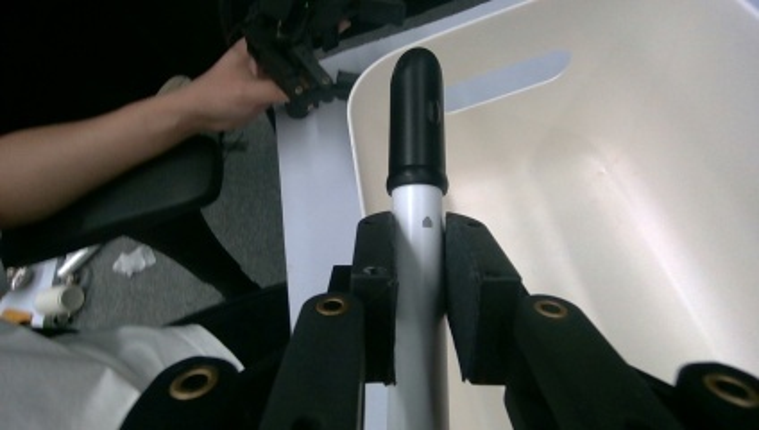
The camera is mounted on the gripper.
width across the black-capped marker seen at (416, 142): 15 mm
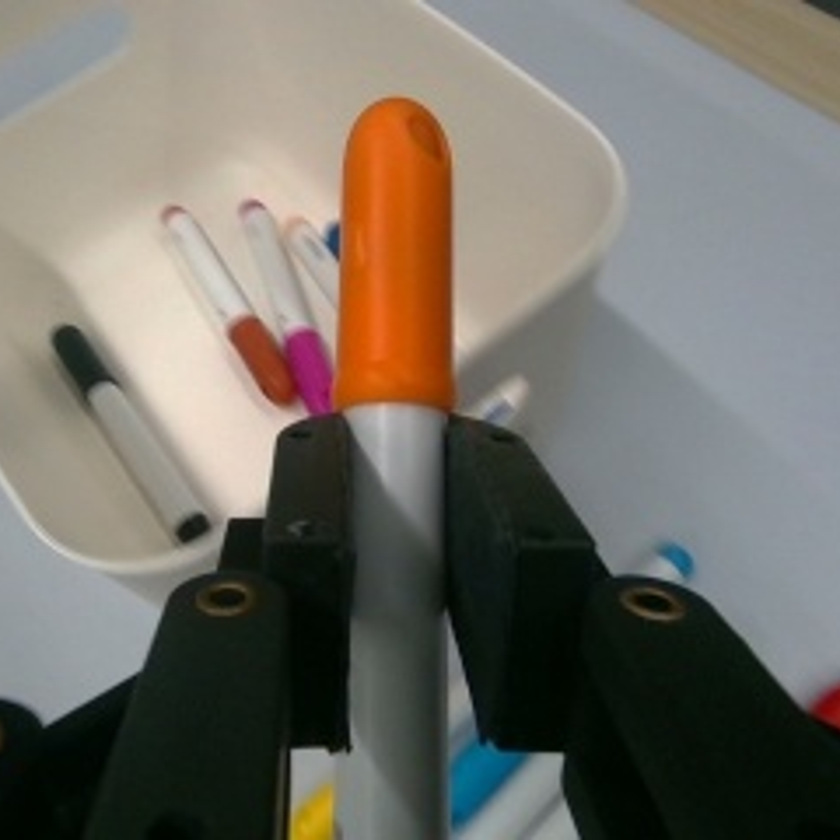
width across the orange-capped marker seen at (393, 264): 16 mm
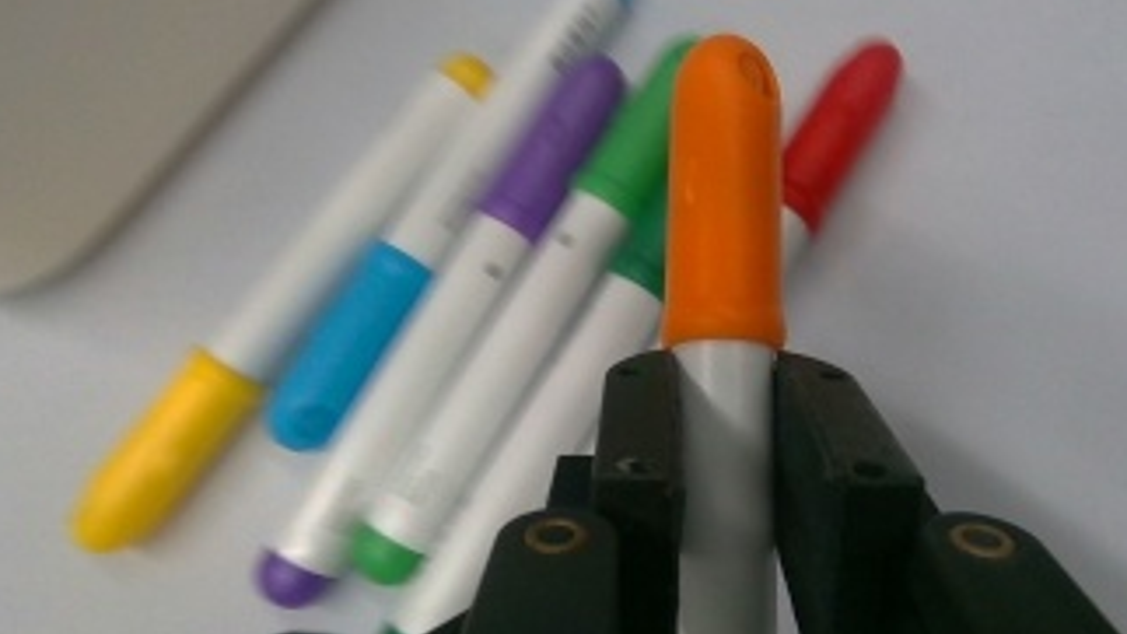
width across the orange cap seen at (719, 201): 16 mm
